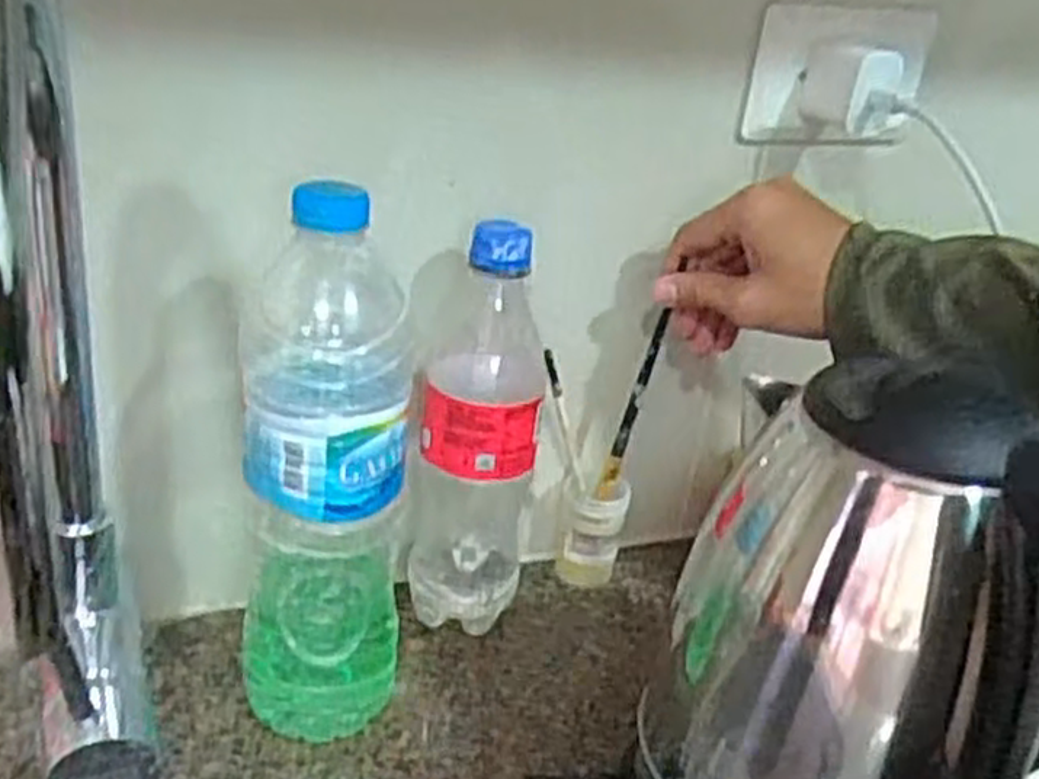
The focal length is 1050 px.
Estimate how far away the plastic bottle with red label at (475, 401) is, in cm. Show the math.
Edge pixels: (503, 220), (467, 634)
True span ≈ 23.1 cm
Apparent span = sqrt((503 - 467)^2 + (634 - 220)^2) = 416 px
Depth = focal length * true span / apparent span = 1050 * 23.1 / 416 = 58.3 cm
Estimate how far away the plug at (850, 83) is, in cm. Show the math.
Edge pixels: (798, 89), (902, 89)
True span ≈ 5.5 cm
Apparent span = 902 - 798 = 104 px
Depth = focal length * true span / apparent span = 1050 * 5.5 / 104 = 55.5 cm
